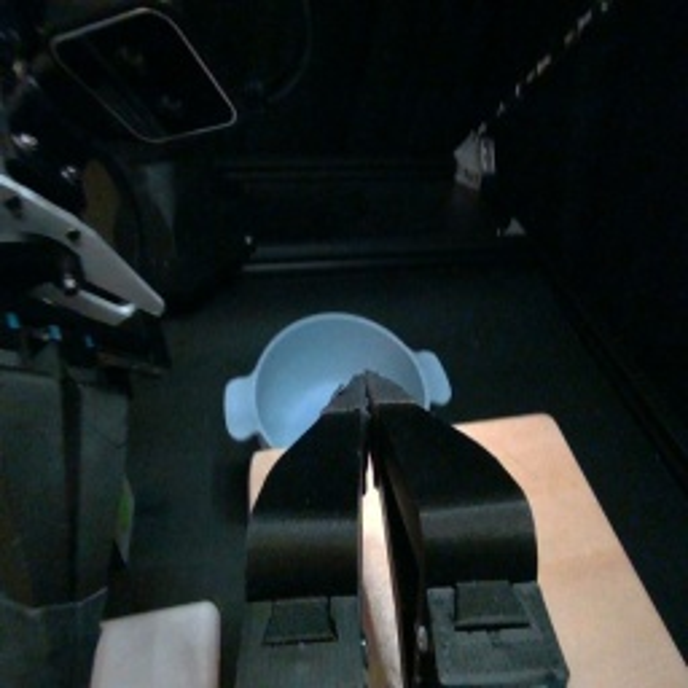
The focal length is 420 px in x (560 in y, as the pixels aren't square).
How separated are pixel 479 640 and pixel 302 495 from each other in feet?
0.114

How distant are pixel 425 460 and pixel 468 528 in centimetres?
1.7

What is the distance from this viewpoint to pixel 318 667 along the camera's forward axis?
0.065 meters

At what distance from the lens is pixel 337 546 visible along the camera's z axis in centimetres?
7.2

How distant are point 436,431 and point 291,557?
0.042 metres

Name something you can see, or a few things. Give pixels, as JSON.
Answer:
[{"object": "box", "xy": [536, 498]}, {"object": "blue-grey bowl", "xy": [337, 369]}]

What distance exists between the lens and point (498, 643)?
66mm

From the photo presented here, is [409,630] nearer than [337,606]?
No

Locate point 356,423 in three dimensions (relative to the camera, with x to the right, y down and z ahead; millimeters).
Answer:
(4, 14, 103)

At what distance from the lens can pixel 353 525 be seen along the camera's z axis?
73 millimetres

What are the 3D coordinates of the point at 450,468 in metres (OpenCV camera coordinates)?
(0.022, 0.019, 0.084)

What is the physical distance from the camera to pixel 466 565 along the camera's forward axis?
7.1cm

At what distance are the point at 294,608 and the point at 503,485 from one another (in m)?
0.042

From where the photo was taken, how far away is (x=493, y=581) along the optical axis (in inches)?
2.82

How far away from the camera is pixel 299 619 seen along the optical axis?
0.070 m

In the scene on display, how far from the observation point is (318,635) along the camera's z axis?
0.068 m
